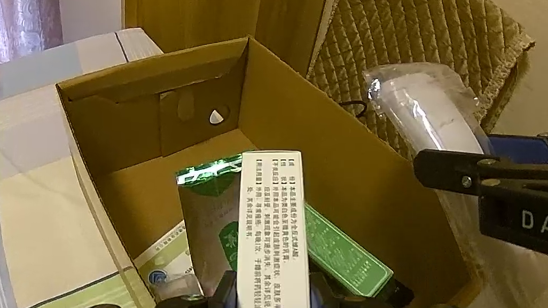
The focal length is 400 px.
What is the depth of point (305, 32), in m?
0.95
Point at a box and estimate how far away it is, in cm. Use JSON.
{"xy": [149, 119], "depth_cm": 39.8}
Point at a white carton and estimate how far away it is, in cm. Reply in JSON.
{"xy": [273, 302], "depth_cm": 13.2}
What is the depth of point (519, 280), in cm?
16.5
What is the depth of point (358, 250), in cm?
29.5
